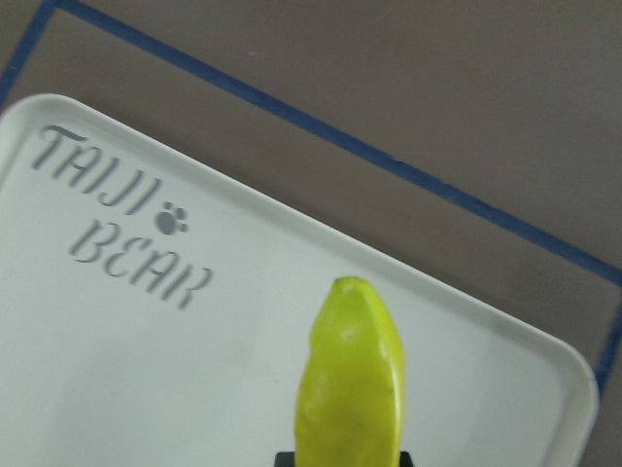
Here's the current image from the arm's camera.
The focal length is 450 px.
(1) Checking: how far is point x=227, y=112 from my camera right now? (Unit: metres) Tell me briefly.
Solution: I'd say 0.282 metres.
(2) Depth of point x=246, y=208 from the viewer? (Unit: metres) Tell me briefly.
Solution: Point x=246, y=208 sits about 0.276 metres away.
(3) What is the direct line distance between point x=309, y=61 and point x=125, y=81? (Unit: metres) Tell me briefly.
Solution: 0.115 metres
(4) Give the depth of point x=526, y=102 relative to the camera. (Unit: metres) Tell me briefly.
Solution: Roughly 0.287 metres from the viewpoint.
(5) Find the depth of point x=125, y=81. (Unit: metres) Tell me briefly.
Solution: It's 0.282 metres away.
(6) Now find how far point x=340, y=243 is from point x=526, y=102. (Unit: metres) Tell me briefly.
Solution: Approximately 0.149 metres.
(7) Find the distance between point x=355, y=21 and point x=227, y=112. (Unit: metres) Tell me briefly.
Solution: approx 0.100 metres
